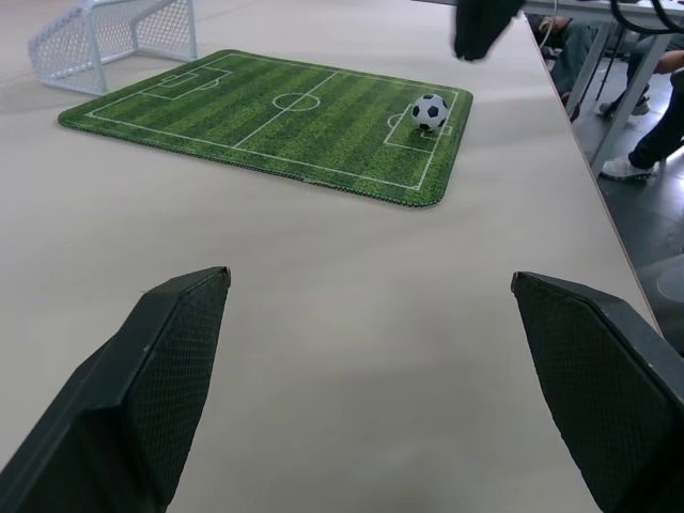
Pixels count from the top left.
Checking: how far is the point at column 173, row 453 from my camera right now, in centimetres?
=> approximately 7.0 cm
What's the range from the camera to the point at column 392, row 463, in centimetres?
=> approximately 10.4 cm
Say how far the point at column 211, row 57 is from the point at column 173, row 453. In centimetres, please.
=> approximately 36.6 cm
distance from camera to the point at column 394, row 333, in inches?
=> approximately 5.3 in
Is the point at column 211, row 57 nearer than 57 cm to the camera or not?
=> yes
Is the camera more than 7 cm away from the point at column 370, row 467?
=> yes
